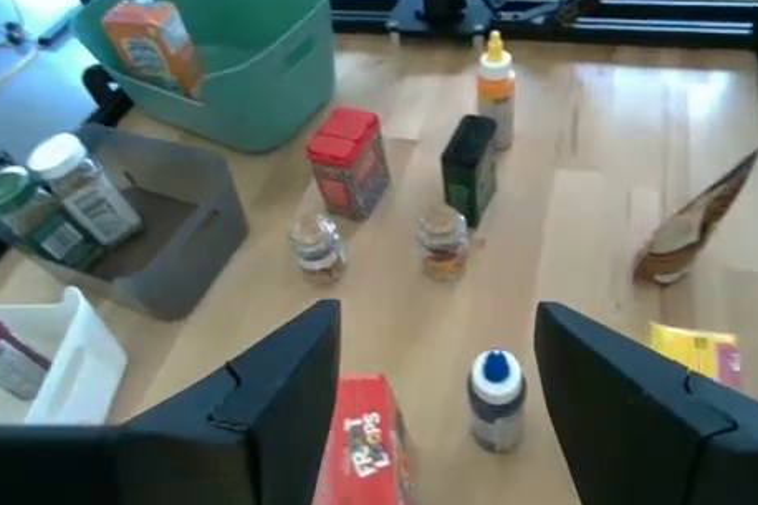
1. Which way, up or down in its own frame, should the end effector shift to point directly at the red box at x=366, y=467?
For pointing at the red box at x=366, y=467, the required vertical shift in the gripper's frame is down.
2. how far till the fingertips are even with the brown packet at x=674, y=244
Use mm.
Around 261mm to go.
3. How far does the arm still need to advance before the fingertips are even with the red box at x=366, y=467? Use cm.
9.8cm ahead.
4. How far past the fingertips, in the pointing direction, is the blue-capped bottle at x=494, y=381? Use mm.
It's 150mm.
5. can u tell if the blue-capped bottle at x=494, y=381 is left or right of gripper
It's right for the blue-capped bottle at x=494, y=381.
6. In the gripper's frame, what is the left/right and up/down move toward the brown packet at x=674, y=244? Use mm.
The alignment correction needed for the brown packet at x=674, y=244 in the gripper's own frame is 195mm right and 85mm down.
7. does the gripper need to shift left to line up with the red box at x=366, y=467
yes
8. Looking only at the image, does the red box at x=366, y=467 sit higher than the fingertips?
No.
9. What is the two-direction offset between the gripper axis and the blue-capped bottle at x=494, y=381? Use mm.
It's 48mm right and 122mm down in the gripper's frame.
